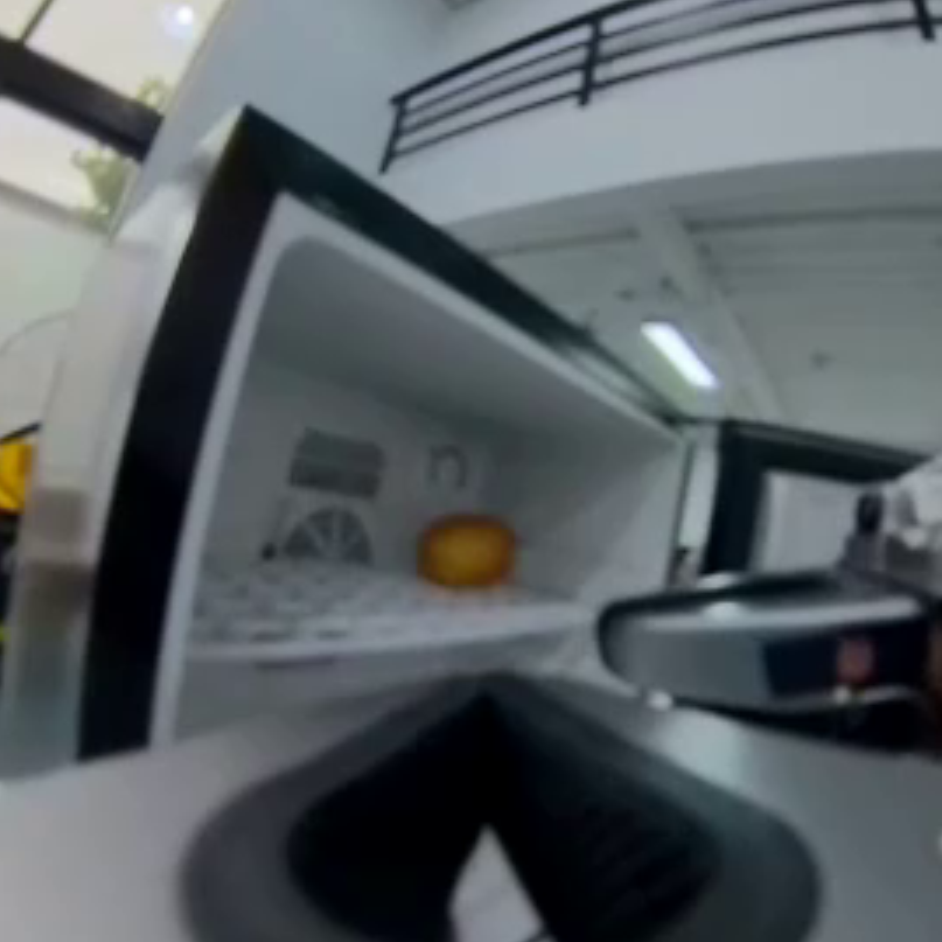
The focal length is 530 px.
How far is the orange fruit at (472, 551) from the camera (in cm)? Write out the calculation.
Real span ≈ 8.0 cm
Opposite edges: (418, 551), (516, 551)
Span in pixels = 516 - 418 = 98 px
Distance from the camera = focal length × real span / span in pixels = 530 × 8.0 / 98 = 43.3 cm
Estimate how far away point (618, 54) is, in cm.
225.6
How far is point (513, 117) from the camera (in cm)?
261.8
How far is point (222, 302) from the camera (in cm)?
14.3
